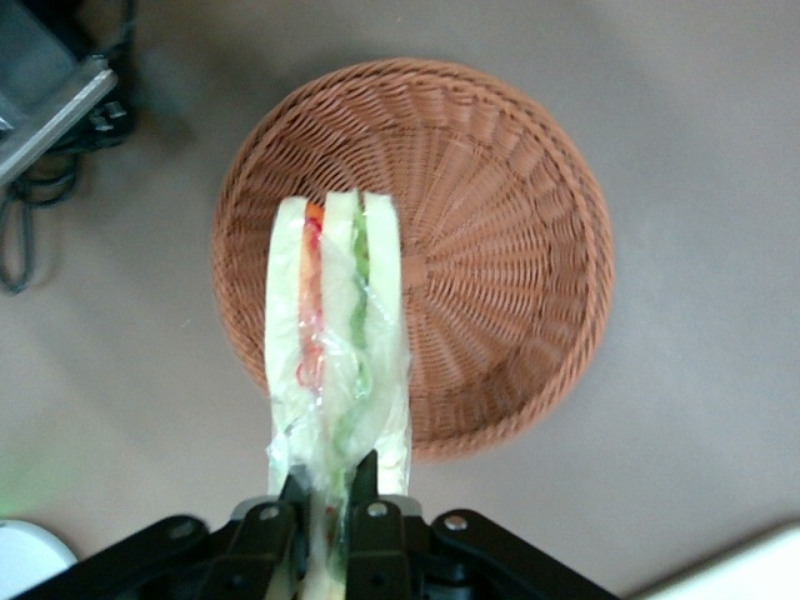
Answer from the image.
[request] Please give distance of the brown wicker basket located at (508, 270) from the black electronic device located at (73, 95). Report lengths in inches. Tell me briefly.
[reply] Best guess: 13.1 inches.
